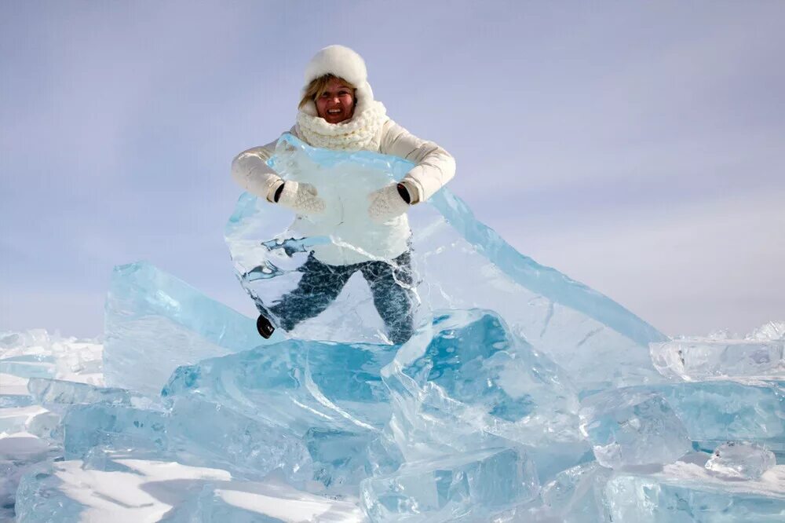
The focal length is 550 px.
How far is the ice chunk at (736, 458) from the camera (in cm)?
216.8
